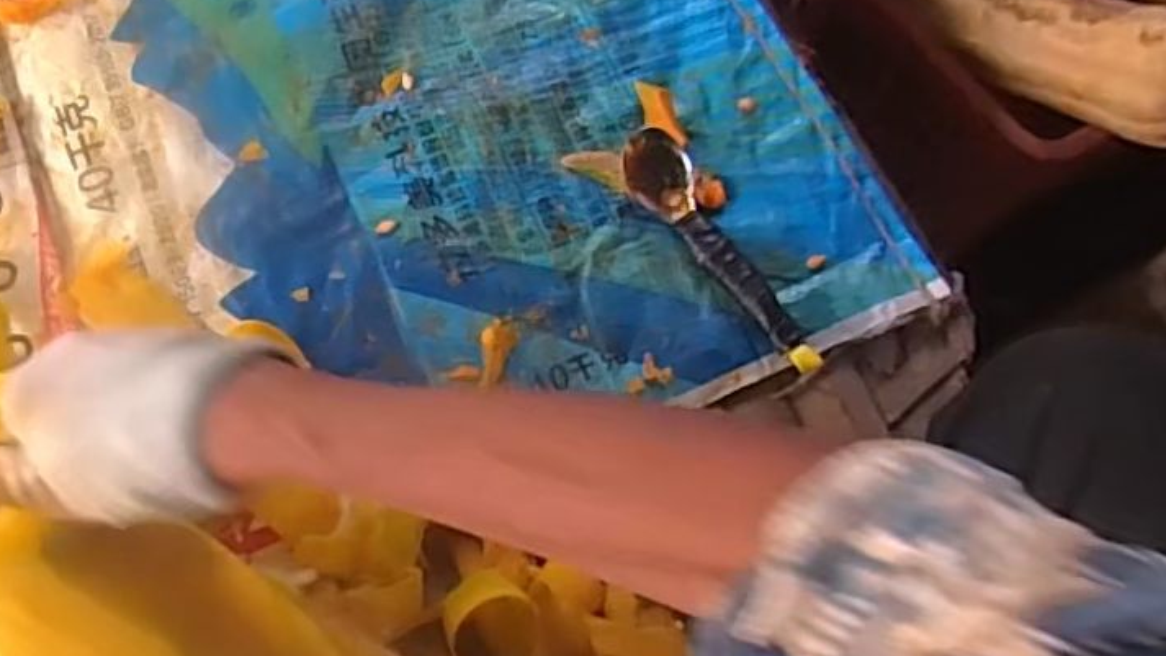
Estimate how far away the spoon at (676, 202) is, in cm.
57.2
